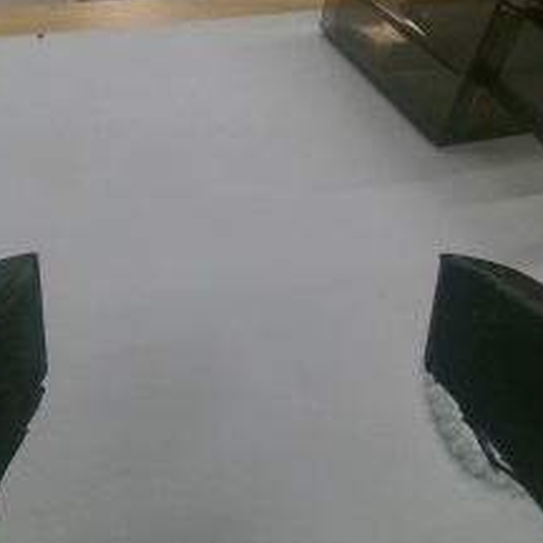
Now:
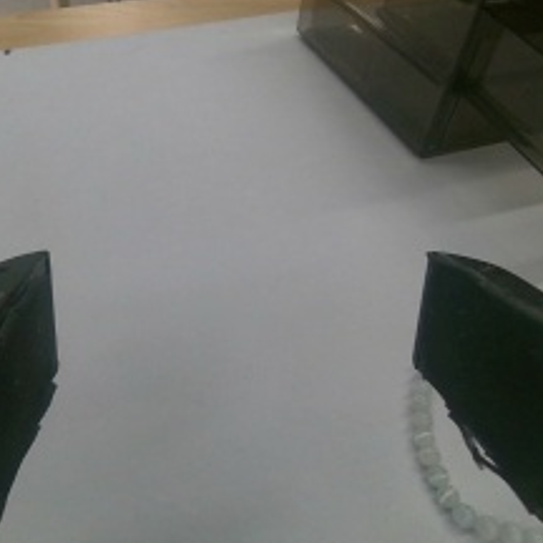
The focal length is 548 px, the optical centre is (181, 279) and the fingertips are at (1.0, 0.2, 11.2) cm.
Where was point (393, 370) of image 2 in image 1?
[405, 363]
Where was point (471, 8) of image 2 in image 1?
out of view
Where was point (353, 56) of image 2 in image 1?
[374, 50]
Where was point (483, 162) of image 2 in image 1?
[501, 152]
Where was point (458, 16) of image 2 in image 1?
[479, 8]
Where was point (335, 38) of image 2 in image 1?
[357, 35]
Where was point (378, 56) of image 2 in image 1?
[399, 50]
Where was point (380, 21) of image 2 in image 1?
[403, 16]
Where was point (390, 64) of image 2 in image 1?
[411, 57]
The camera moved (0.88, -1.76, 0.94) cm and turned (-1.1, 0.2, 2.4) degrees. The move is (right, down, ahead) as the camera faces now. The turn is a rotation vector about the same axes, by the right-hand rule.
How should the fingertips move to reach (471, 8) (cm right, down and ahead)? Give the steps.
Match in image 1: out of view, so can't triangulate
Depth by eye ≈ 20.4 cm
Right of the camera ≈ 10.9 cm
Down from the camera ≈ -10.2 cm
Offset = (right, down, depth) - fingertips = (10.9, -10.2, 20.4) - (1.0, 0.2, 11.2) = (9.9, -10.4, 9.2) cm
Would closing now pinch that exact spot? no
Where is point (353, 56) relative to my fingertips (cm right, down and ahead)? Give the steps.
Match in image 1: (374, 50)
Lens distortion: small
With the camera's turn undone = (374, 50) rotated by (1.1, -0.2, -2.4) degrees = (363, 30)
Disparity in y = 30 - 56 = -26 px
Pixels from centre = 30 - 279 = -249 px
Depth = (focal length · move down - pixels from centre · move ahead) / disparity = (548 · (-1.76) - (-249) · 0.94) / (-26) = (-964.48 - (-234.06)) / (-26) = -730.42 / (-26) = 28.1 cm
Right of the camera = (x - centre x) · depth / focal length = (353 - 181) · 28.1 / 548 = 8.8 cm
Down from the camera = (y - centre y) · depth / focal length = (56 - 279) · 28.1 / 548 = -11.4 cm
Offset = (right, down, depth) - fingertips = (8.8, -11.4, 28.1) - (1.0, 0.2, 11.2) = (7.8, -11.6, 16.9) cm
Would closing now pinch that exact spot? no
